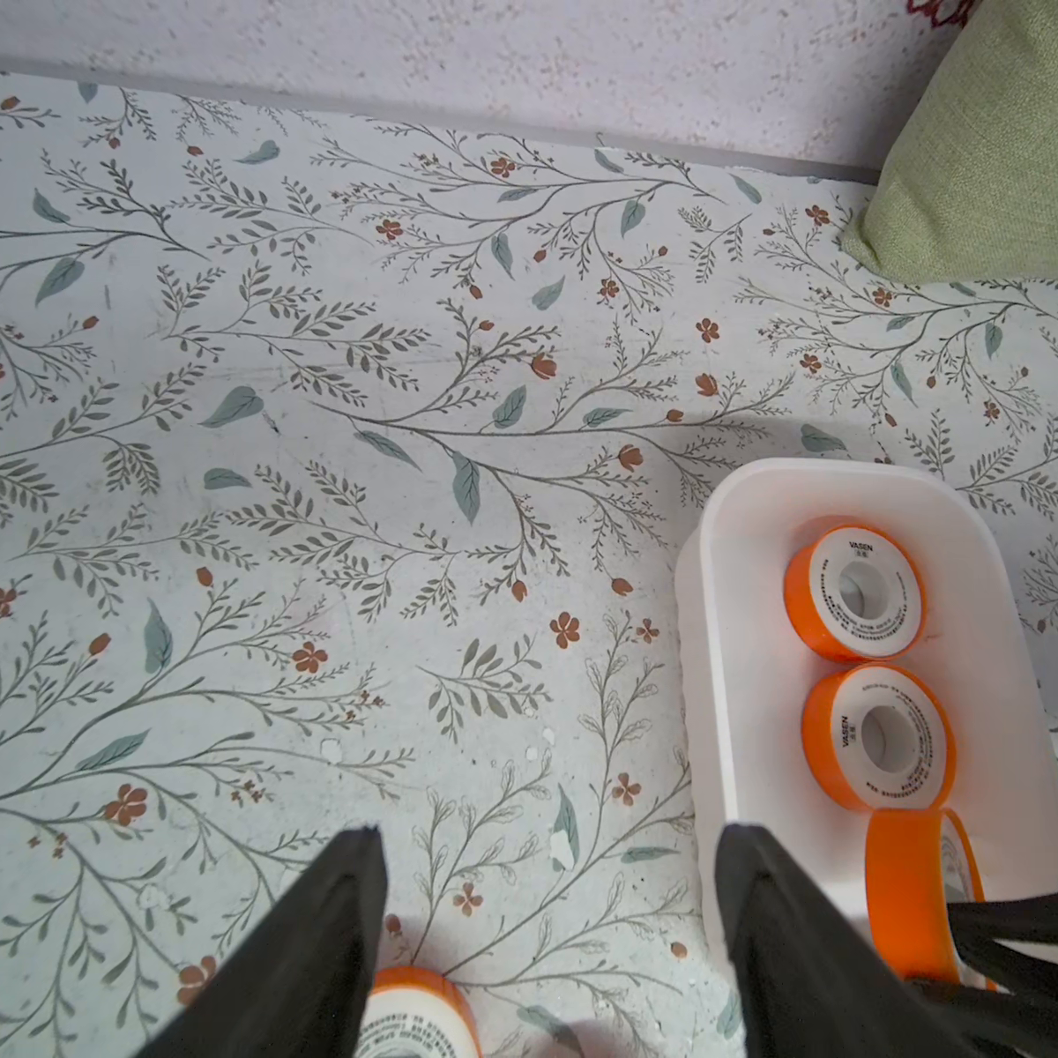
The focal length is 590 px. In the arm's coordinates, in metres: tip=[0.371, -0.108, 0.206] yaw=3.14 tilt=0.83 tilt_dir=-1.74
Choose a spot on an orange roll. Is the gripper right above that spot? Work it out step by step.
Orange roll: at (921, 868)
Spot straight below the gripper: (492, 791)
Offset right in the picture ~ 0.155 m
Offset up in the picture ~ -0.024 m
Picture right, in the arm's axes = (cos(yaw), sin(yaw)) = (cos(3.14), sin(3.14)) = (-1.000, 0.002)
Picture up, in the arm's axes = (-sin(yaw), cos(yaw)) = (-0.002, -1.000)
Move = offset right * picture right + offset up * picture up = 0.155 * (-1.000, 0.002) + (-0.024) * (-0.002, -1.000) = (-0.155, 0.024) m
New position = tip + move = (0.371, -0.108) + (-0.155, 0.024) = (0.216, -0.084) m
Length of the move = sqrt((-0.155)**2 + 0.024**2) = 0.157 m
Lined up (within 0.02 m)? 0.157 >= 0.02, so no
